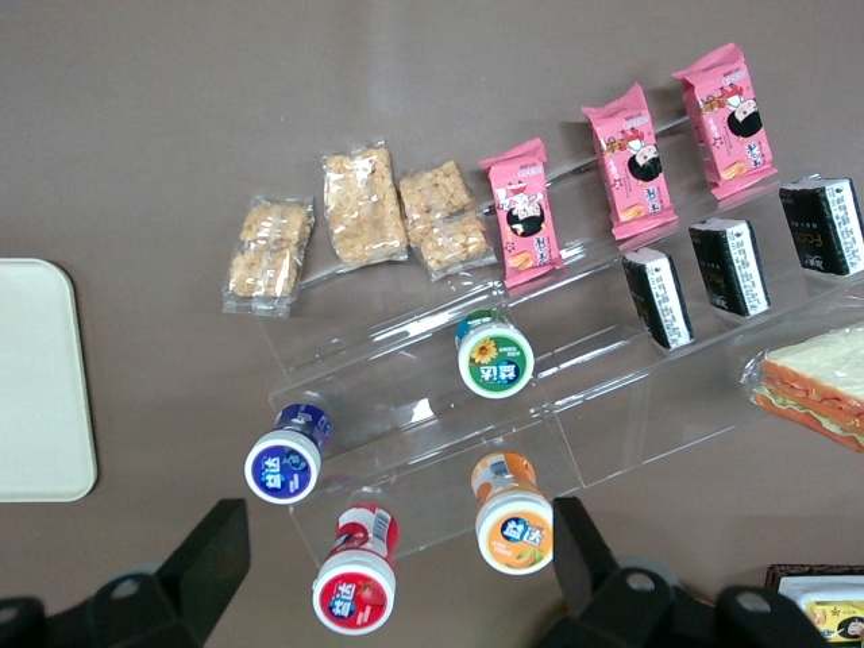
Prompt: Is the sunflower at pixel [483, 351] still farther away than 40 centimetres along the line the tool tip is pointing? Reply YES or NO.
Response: NO

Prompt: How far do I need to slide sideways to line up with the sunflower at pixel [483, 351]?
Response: right 4.2 centimetres

